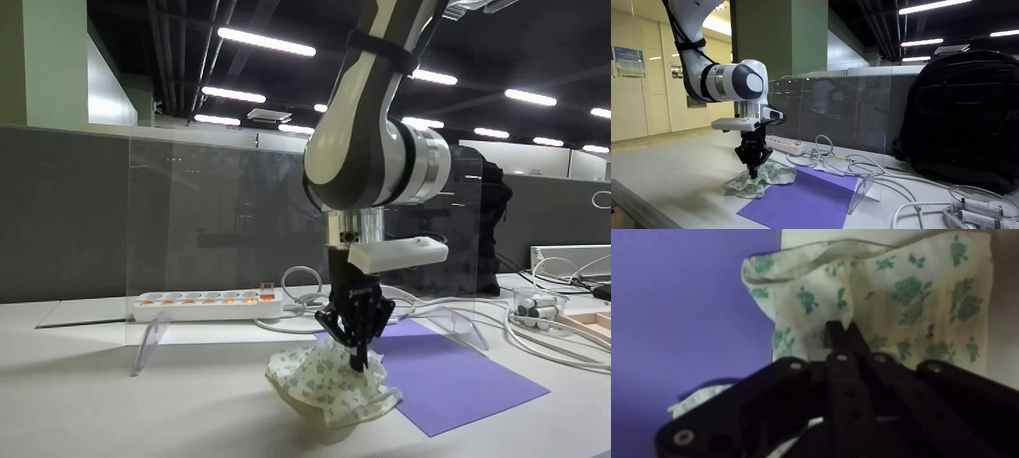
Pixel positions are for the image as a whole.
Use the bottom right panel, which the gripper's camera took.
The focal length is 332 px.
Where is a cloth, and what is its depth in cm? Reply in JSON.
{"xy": [917, 298], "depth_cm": 18.2}
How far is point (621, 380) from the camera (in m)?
0.226
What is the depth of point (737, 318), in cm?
21.2
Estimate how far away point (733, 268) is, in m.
0.204
